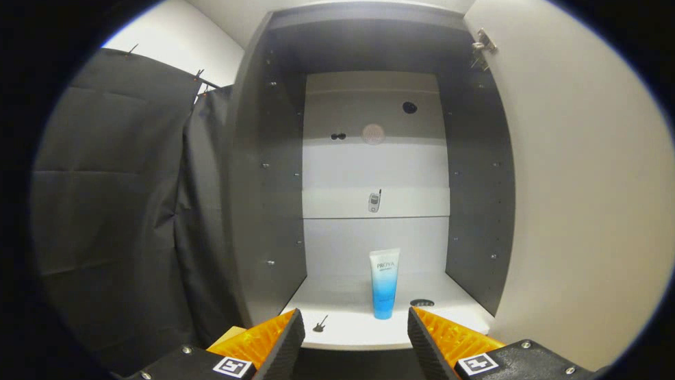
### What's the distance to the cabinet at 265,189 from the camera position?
~31.9 cm.

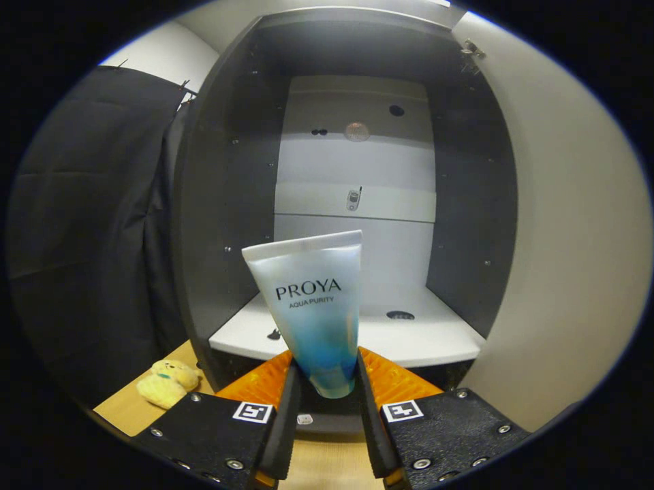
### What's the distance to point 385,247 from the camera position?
~45.5 cm.

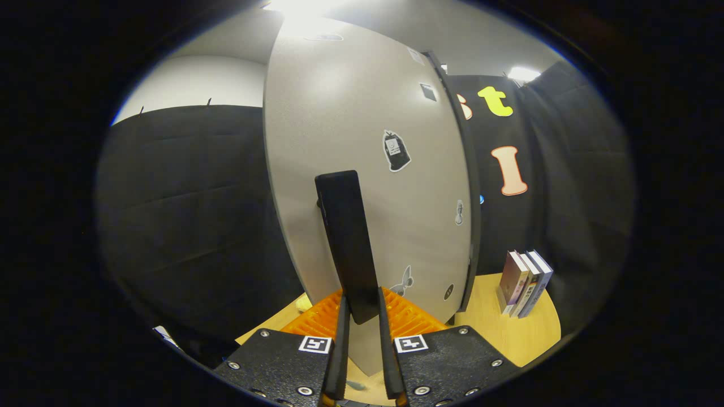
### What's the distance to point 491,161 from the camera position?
~78.6 cm.

